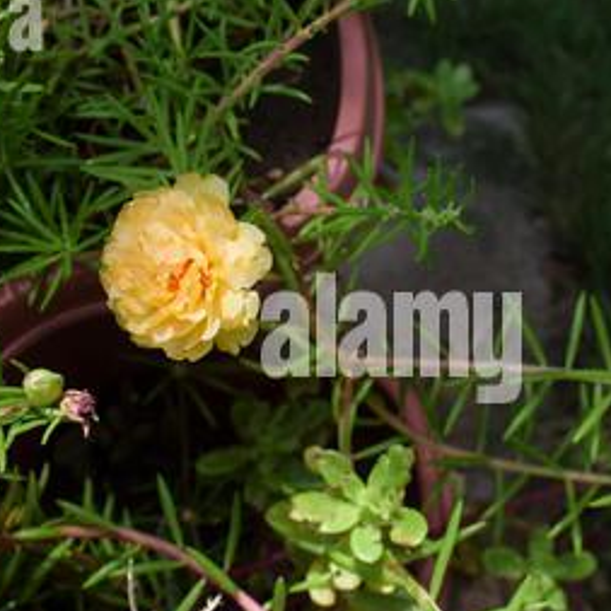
> From where this photo was taken, how far away is the yellow flower at [184, 269]? Use a full sentence.
From the lens, the yellow flower at [184, 269] is about 52.4 cm away.
> To pick up the yellow flower at [184, 269], how wide is it across? Use a full sentence.
The yellow flower at [184, 269] is roughly 4.2 cm across.
